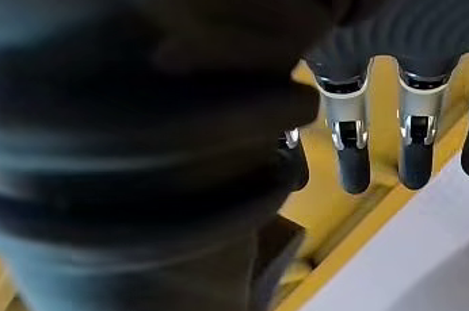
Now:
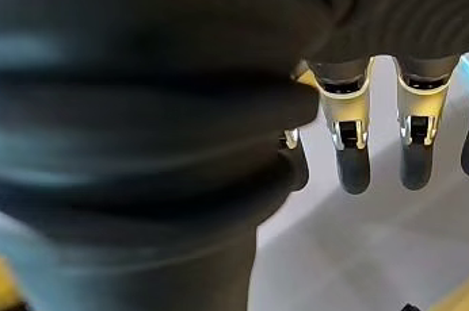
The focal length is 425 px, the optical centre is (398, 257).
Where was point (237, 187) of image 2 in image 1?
on the gripper
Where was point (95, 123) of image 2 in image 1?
on the gripper
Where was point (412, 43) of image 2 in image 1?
on the gripper
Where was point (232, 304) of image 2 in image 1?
on the gripper
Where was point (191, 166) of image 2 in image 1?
on the gripper
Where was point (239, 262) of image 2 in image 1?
on the gripper
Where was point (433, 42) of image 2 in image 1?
on the gripper
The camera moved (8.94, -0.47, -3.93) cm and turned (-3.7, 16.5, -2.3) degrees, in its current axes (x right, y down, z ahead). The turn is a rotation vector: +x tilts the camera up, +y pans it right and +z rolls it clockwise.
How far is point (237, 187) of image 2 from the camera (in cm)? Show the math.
Match in image 1: it moves with the camera, so can't triangulate
Estimated depth ≈ 5.8 cm
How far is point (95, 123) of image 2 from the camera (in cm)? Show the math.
Match in image 1: it moves with the camera, so can't triangulate
Estimated depth ≈ 4.5 cm
